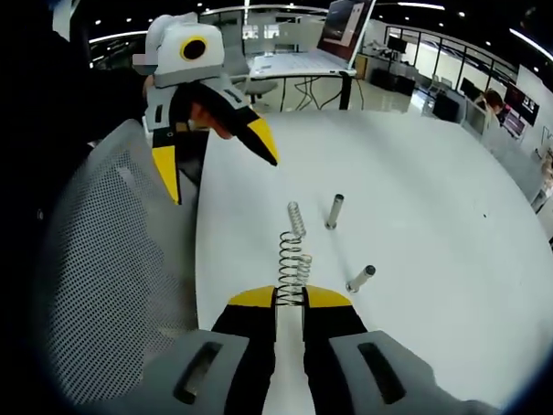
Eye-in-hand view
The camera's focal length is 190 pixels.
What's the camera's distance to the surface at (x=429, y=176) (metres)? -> Roughly 0.338m from the viewpoint.
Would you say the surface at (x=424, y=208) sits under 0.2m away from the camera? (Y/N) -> N
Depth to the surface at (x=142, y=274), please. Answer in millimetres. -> About 182mm.
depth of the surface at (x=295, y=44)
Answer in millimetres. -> Looks like 3640mm.
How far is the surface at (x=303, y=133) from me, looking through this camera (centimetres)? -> Estimated at 44.0cm.
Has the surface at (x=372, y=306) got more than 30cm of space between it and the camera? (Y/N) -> N
